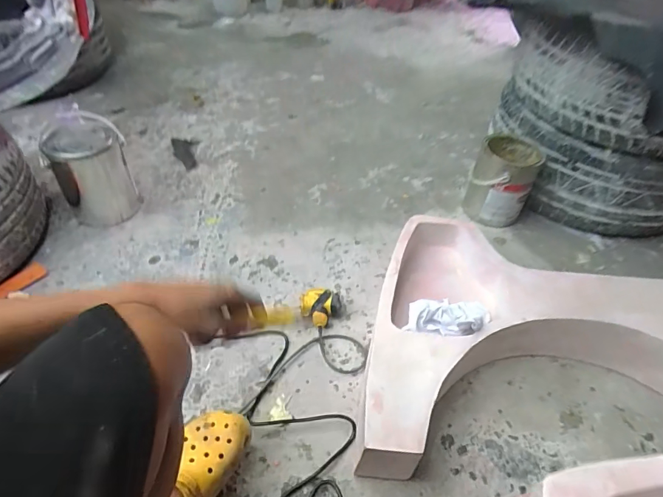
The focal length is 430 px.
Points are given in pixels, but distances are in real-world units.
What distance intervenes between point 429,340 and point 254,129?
103.5cm

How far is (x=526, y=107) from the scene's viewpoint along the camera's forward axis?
1.193m

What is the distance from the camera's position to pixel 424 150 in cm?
155.2

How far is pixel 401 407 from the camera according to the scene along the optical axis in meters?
0.680

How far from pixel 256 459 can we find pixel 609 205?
1062mm

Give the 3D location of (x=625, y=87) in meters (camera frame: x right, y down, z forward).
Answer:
(0.661, -0.361, 0.943)

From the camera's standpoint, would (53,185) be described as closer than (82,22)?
No

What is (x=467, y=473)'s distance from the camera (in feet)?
2.432

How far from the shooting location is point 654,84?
0.848m

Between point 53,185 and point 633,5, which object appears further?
point 53,185

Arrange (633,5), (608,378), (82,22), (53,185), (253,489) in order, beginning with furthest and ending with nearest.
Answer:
(53,185) → (82,22) → (633,5) → (608,378) → (253,489)

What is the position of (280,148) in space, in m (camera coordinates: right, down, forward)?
(-0.165, -0.324, 1.406)

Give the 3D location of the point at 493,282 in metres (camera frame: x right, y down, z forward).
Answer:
(0.343, 0.073, 0.898)

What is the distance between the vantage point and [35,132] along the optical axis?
4.480ft

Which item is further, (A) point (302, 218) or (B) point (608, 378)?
(A) point (302, 218)

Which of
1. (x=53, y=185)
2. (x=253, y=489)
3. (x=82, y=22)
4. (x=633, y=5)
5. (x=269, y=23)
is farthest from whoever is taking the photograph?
(x=269, y=23)

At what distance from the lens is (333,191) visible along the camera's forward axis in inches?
50.93

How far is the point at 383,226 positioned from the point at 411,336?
472 mm

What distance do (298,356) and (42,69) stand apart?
94.0 centimetres

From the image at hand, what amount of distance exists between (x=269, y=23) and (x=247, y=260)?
1.898 meters

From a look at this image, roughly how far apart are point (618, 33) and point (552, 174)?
0.374 m

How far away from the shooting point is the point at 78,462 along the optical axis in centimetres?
29.6

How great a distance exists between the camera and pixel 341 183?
51.56 inches
